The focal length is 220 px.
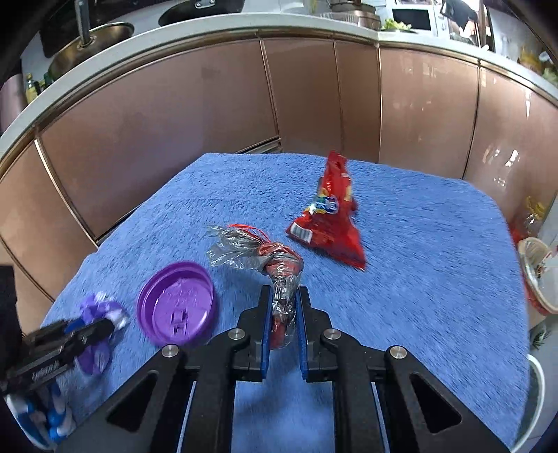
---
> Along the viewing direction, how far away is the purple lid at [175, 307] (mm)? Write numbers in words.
One hundred seventy-five millimetres
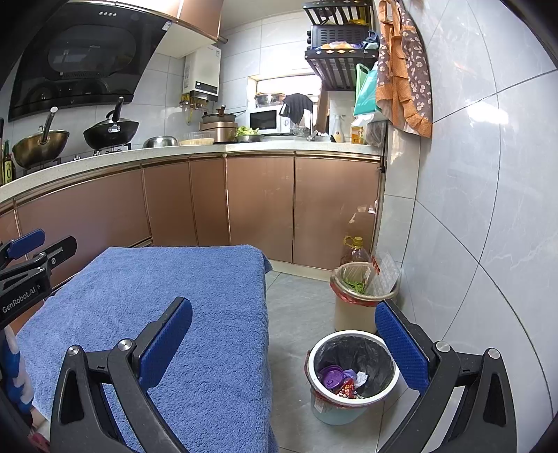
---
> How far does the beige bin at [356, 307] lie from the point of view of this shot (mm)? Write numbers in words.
Seven hundred fifty-one millimetres
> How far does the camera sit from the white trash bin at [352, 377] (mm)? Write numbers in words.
Five hundred sixteen millimetres
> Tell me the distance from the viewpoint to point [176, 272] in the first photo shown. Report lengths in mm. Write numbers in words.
One hundred ninety-five millimetres
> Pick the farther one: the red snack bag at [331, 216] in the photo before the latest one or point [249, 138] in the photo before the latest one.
Point [249, 138] in the photo before the latest one
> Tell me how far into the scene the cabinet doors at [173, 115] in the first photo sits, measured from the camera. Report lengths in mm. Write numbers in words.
Three hundred seventy-two millimetres
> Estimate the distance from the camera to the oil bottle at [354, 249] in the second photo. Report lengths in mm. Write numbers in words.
One thousand thirty-three millimetres
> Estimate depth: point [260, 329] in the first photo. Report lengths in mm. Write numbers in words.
Eighty-two millimetres
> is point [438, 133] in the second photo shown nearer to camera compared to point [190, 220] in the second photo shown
Yes
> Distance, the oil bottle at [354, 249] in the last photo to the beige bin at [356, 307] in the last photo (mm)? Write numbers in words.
Three hundred fifty-six millimetres
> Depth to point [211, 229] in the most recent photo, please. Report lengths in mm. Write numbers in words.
One thousand two hundred thirty millimetres
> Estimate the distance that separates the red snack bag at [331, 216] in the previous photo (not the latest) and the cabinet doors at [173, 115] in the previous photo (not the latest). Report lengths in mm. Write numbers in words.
Four hundred twenty-five millimetres
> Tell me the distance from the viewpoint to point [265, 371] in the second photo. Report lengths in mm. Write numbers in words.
Two hundred ninety-three millimetres
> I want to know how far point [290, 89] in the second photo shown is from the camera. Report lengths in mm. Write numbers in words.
One thousand five hundred thirty-eight millimetres
